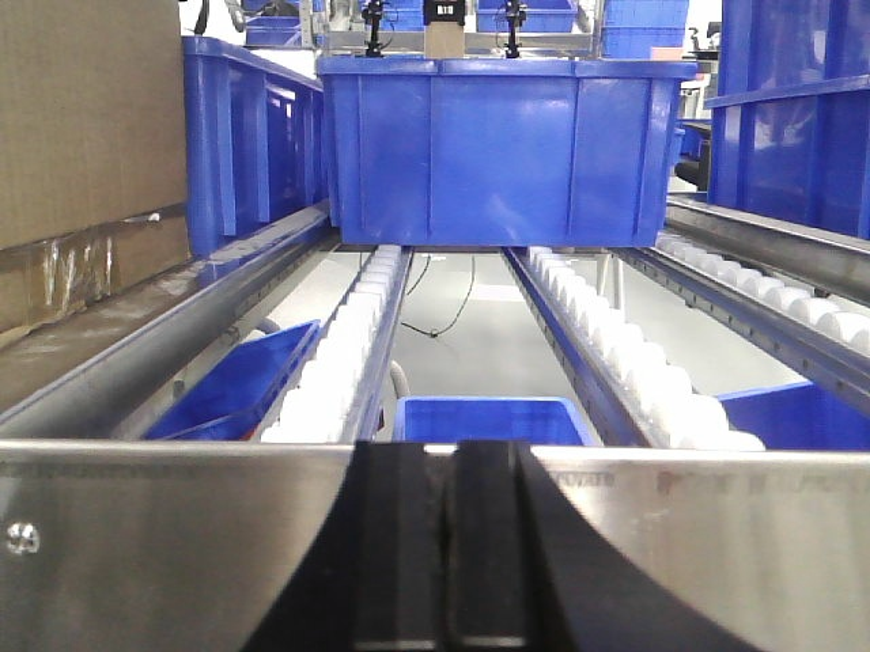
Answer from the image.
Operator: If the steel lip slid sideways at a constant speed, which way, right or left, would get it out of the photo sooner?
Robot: left
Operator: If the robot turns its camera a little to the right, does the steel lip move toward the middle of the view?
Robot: no
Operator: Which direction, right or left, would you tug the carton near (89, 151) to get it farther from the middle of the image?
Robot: left
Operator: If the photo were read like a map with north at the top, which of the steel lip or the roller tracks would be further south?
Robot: the steel lip
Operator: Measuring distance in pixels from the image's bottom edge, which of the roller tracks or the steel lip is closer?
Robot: the steel lip
